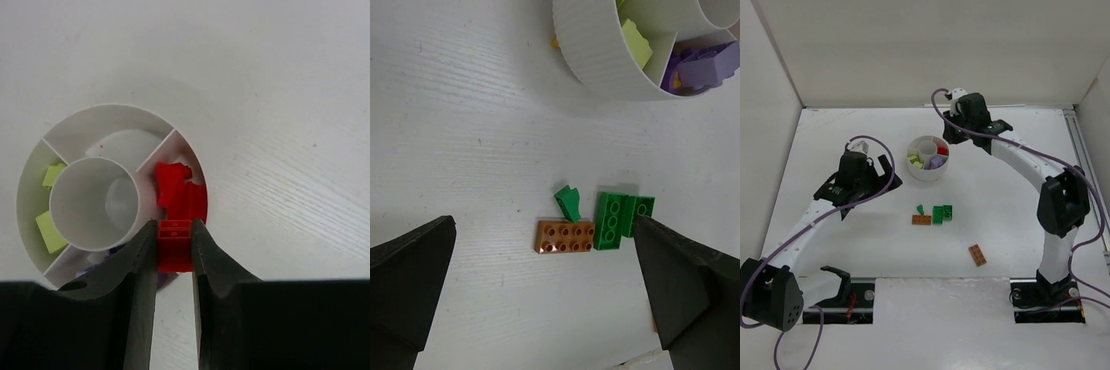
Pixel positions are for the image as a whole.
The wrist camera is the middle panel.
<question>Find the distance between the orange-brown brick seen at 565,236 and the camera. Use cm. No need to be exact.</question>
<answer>30</answer>
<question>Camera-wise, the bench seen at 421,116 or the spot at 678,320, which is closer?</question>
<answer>spot at 678,320</answer>
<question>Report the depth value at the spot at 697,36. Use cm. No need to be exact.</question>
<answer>23</answer>
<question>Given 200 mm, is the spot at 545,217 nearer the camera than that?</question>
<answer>No.</answer>
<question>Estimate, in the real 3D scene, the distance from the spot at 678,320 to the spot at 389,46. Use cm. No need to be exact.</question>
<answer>24</answer>
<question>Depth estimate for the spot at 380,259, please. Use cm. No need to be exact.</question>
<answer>9</answer>
